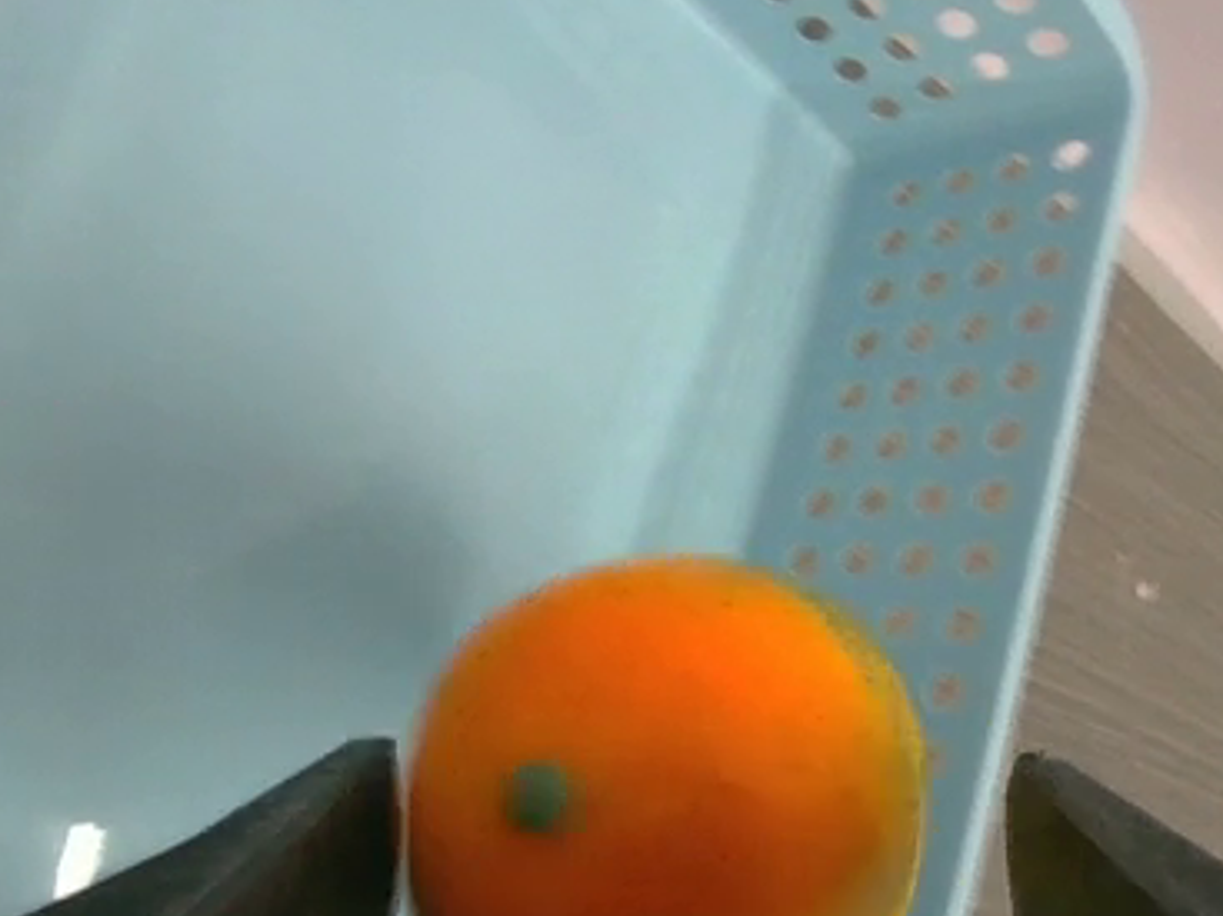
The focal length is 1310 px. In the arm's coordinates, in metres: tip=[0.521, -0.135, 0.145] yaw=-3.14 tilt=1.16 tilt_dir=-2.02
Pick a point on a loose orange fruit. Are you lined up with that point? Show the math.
Loose orange fruit: pixel (661, 824)
Going straight down, the gripper lands at: (701, 773)
Offset right in the picture ≈ -0.018 m
Offset up in the picture ≈ -0.005 m
Picture right, in the arm's axes = (cos(yaw), sin(yaw)) = (cos(-3.14), sin(-3.14)) = (-1.000, -0.002)
Picture up, in the arm's axes = (-sin(yaw), cos(yaw)) = (0.002, -1.000)
Move = offset right × picture right + offset up × picture up = -0.018 × (-1.000, -0.002) + (-0.005) × (0.002, -1.000) = (0.018, 0.005) m
New position = tip + move = (0.521, -0.135) + (0.018, 0.005) = (0.539, -0.130) m
Length of the move = √(0.018² + 0.005²) = 0.019 m
Lined up (within 0.02 m)? 0.019 < 0.02, so yes
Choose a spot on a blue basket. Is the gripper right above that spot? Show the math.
Blue basket: pixel (988, 321)
Going straight down, the gripper lands at: (701, 773)
Offset right in the picture ≈ 0.147 m
Offset up in the picture ≈ 0.101 m
Picture right, in the arm's axes = (cos(yaw), sin(yaw)) = (cos(-3.14), sin(-3.14)) = (-1.000, -0.002)
Picture up, in the arm's axes = (-sin(yaw), cos(yaw)) = (0.002, -1.000)
Move = offset right × picture right + offset up × picture up = 0.147 × (-1.000, -0.002) + 0.101 × (0.002, -1.000) = (-0.147, -0.101) m
New position = tip + move = (0.521, -0.135) + (-0.147, -0.101) = (0.374, -0.236) m
Length of the move = √((-0.147)² + (-0.101)²) = 0.178 m
Lined up (within 0.02 m)? 0.178 ≥ 0.02, so no
